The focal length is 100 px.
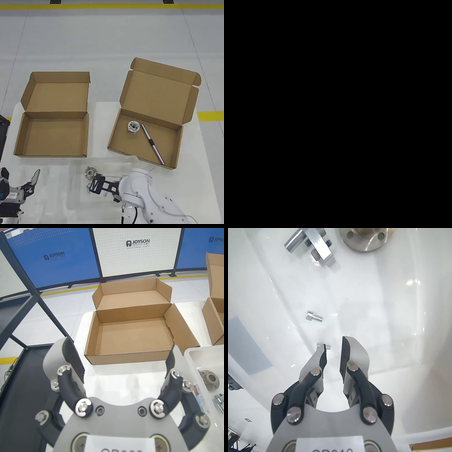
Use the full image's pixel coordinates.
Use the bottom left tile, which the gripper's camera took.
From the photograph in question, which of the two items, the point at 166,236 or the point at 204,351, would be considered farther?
the point at 166,236

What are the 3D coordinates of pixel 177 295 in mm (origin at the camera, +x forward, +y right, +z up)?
(1519, 1020, 707)

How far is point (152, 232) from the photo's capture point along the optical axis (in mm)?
1417

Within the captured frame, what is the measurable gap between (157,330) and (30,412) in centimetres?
67.1

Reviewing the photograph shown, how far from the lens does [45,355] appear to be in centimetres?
63.9

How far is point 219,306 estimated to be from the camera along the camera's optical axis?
0.39 metres

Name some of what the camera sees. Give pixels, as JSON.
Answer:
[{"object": "clear plastic bin", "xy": [194, 352]}]

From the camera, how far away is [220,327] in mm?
288

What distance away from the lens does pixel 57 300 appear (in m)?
1.82

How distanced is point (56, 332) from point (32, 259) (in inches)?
55.41

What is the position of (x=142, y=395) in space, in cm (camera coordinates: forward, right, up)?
(26.7, 8.2, -15.1)

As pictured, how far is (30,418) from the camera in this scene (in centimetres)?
43.2

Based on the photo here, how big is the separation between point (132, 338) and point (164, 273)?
2.31m

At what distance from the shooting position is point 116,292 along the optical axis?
563 millimetres

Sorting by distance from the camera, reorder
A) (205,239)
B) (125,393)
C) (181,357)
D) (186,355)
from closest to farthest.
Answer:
1. (181,357)
2. (186,355)
3. (125,393)
4. (205,239)

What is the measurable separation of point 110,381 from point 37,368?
520 millimetres

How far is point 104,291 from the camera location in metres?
0.56

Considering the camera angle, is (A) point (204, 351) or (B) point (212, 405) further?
(A) point (204, 351)
